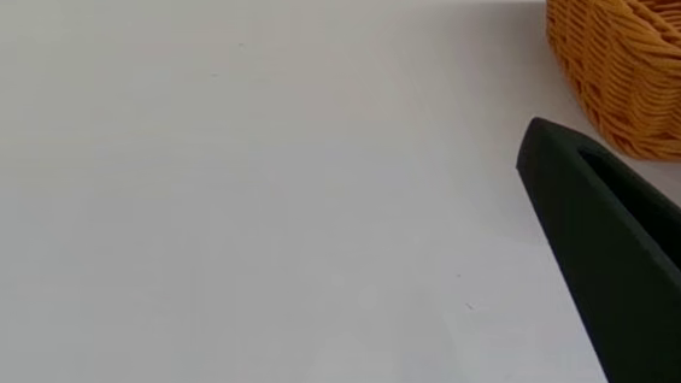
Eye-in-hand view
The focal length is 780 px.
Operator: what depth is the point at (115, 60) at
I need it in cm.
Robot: 44.1 cm
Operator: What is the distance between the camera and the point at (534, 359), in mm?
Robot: 340 mm
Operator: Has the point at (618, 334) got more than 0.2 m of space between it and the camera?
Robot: no
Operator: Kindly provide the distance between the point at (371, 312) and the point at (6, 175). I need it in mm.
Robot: 189 mm
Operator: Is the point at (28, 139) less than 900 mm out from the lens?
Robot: yes
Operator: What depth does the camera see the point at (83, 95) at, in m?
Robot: 0.415 m
